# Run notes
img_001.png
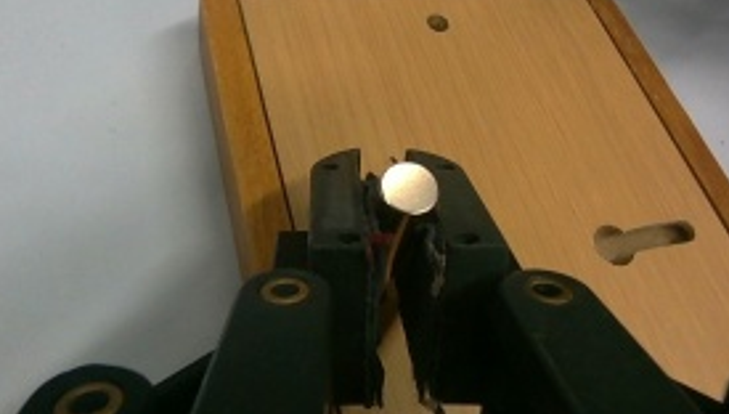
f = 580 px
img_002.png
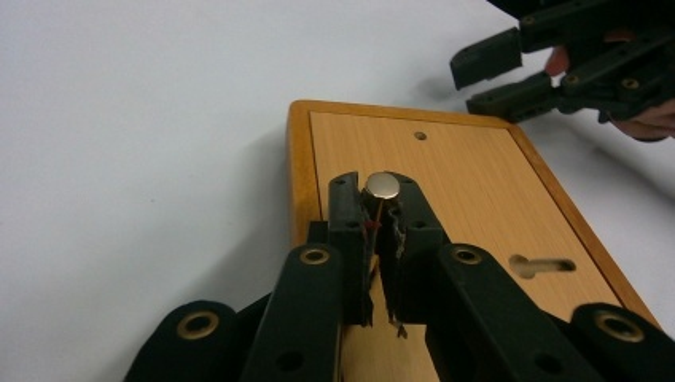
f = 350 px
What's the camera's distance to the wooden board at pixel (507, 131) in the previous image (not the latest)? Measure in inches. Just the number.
5.4
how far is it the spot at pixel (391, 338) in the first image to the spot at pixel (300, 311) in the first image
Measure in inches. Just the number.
1.3
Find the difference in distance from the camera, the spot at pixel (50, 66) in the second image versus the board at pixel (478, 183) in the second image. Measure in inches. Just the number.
1.0
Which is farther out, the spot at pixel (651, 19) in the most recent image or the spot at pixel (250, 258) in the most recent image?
spot at pixel (651, 19) in the most recent image
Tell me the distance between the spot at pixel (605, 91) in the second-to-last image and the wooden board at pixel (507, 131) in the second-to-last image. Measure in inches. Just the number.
1.4
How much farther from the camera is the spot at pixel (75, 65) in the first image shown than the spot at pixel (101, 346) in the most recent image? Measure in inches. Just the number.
1.1
